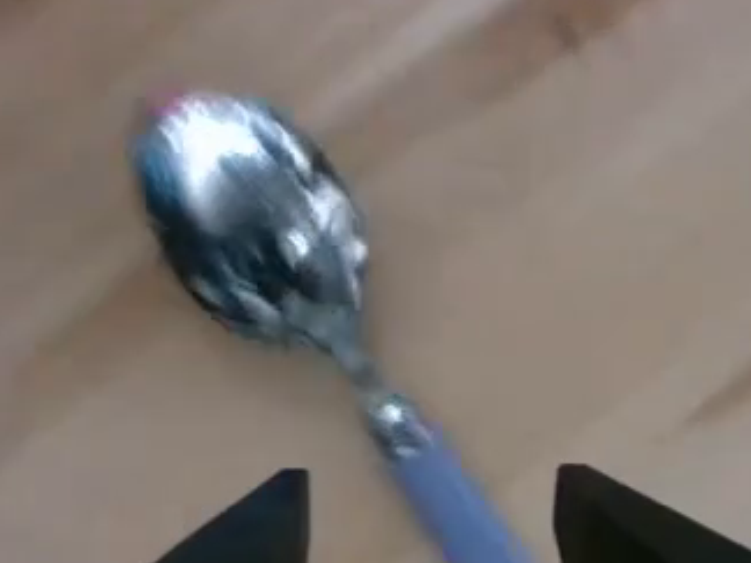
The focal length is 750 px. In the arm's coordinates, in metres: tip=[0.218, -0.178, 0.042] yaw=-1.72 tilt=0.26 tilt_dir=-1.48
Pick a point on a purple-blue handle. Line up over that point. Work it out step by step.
Purple-blue handle: at (487, 561)
Where the gripper would land: (359, 394)
Error right in the image: about 0.031 m
Error up in the image: about -0.043 m
Image right, in the arm's axes = (cos(yaw), sin(yaw)) = (cos(-1.72), sin(-1.72)) = (-0.149, -0.989)
Image up, in the arm's axes = (-sin(yaw), cos(yaw)) = (0.989, -0.149)
Move = error right * image right + error up * image up = 0.031 * (-0.149, -0.989) + (-0.043) * (0.989, -0.149) = (-0.047, -0.024) m
Target = tip + move = (0.218, -0.178) + (-0.047, -0.024) = (0.171, -0.202) m
Length of the move = sqrt((-0.047)^2 + (-0.024)^2) = 0.053 m
Lined up before the move (within 0.02 m)? 0.053 >= 0.02, so no
